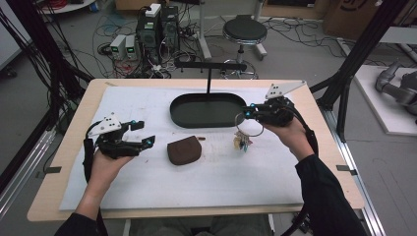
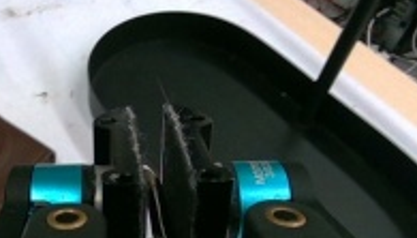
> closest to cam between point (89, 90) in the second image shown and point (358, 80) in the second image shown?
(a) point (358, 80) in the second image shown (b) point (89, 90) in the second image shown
(b) point (89, 90) in the second image shown
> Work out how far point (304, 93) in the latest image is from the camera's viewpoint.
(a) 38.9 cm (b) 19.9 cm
(a) 38.9 cm
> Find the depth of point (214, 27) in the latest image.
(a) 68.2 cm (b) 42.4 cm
(b) 42.4 cm
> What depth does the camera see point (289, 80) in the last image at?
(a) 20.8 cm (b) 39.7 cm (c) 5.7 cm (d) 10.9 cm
(b) 39.7 cm
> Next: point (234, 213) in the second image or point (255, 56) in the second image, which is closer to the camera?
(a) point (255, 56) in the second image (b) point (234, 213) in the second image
(b) point (234, 213) in the second image
